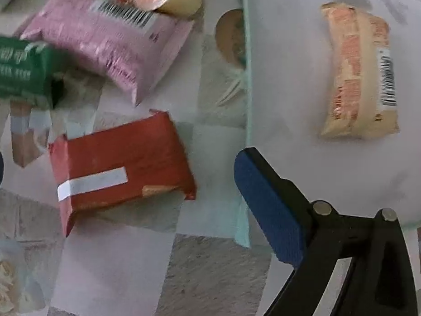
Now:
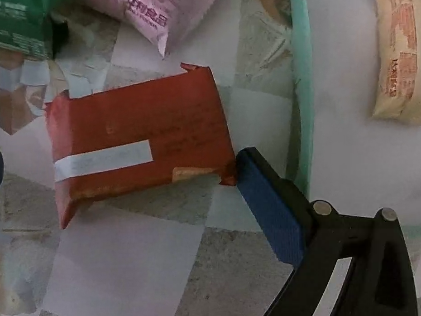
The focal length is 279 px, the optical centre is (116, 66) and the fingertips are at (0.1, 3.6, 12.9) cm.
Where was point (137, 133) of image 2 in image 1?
[115, 162]
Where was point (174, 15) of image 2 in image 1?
[141, 73]
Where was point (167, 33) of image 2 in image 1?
[136, 87]
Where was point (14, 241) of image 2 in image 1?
[27, 250]
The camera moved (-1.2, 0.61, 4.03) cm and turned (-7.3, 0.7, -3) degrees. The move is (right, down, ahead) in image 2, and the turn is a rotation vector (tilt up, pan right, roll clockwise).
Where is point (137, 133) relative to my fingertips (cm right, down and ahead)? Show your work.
Match in image 1: (115, 162)
Lens distortion: small
Corrected for the turn = (115, 162) rotated by (7.3, -0.7, 3) degrees = (108, 123)
Shift in x = 108 - 137 = -29 px
Pixels from centre = 108 - 116 = -8 px
Depth = (focal length * move right - pixels from centre * move ahead) / shift = (279 * (-1.2) - (-8) * 4.03) / (-29) = (-334.8 - (-32.24)) / (-29) = -302.56 / (-29) = 10.4 cm
Right of the camera = (x - centre x) * depth / focal length = (137 - 116) * 10.4 / 279 = 0.8 cm
Down from the camera = (y - centre y) * depth / focal length = (133 - 66) * 10.4 / 279 = 2.5 cm
From the fingertips = (right, down, depth) - fingertips = (0.8, 2.5, 10.4) - (0.1, 3.6, 12.9) = (0.7, -1.1, -2.5) cm
Between the fingers? maybe
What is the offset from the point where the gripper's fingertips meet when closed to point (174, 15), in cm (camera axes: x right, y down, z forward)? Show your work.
Match in image 1: (141, 73)
Lens distortion: small
Corrected for the turn = (141, 73) rotated by (7.3, -0.7, 3) degrees = (138, 39)
Shift in x = 138 - 174 = -36 px
Pixels from centre = 138 - 116 = 22 px
Depth = (focal length * move right - pixels from centre * move ahead) / shift = (279 * (-1.2) - 22 * 4.03) / (-36) = (-334.8 - 88.66) / (-36) = -423.46 / (-36) = 11.8 cm
Right of the camera = (x - centre x) * depth / focal length = (174 - 116) * 11.8 / 279 = 2.5 cm
Down from the camera = (y - centre y) * depth / focal length = (15 - 66) * 11.8 / 279 = -2.2 cm
From the fingertips = (right, down, depth) - fingertips = (2.5, -2.2, 11.8) - (0.1, 3.6, 12.9) = (2.4, -5.8, -1.1) cm
Between the fingers? no
